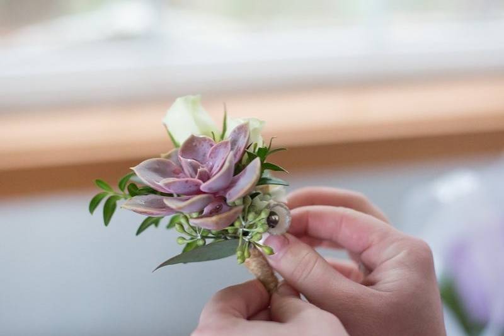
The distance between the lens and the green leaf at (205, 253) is 0.526m.
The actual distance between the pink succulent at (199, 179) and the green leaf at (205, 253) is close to 0.053m.
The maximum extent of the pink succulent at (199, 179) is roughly 0.081m.
